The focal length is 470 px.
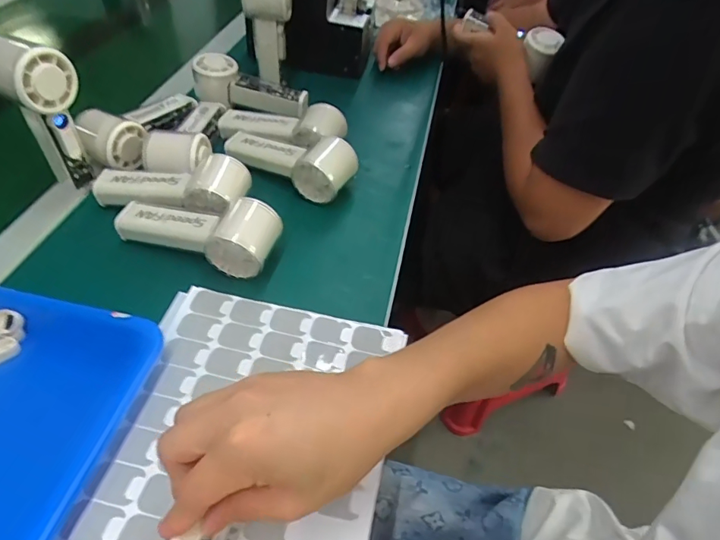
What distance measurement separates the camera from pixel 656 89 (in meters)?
0.483

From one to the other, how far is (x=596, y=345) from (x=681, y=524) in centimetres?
11.6

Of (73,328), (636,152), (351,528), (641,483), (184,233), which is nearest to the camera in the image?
(351,528)

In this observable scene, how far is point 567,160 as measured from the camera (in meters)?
0.542

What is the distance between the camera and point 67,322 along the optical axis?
0.376 m

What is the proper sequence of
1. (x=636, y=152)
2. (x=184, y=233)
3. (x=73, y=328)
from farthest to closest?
1. (x=636, y=152)
2. (x=184, y=233)
3. (x=73, y=328)

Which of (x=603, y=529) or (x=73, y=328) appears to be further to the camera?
(x=603, y=529)

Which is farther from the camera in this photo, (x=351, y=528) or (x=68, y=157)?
(x=68, y=157)

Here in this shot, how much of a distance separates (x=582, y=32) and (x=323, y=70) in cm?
37.6

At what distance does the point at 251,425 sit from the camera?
22.4 centimetres

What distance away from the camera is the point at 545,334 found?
34.4 cm

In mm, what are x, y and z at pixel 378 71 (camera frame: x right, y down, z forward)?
(29, -314, 738)

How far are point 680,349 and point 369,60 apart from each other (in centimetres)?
63.3

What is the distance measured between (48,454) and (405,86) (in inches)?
25.51

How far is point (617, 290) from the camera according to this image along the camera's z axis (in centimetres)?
32.6

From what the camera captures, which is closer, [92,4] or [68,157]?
[68,157]

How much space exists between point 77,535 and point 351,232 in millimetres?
345

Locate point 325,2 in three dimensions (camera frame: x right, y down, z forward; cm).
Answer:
(-5.0, -38.9, 68.0)

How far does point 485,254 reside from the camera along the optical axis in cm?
72.1

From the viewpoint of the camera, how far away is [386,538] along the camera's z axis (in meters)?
0.455

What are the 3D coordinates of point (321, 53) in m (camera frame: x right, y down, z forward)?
(-0.060, -0.334, 0.720)

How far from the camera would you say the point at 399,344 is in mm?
407

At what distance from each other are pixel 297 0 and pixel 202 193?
1.236 feet
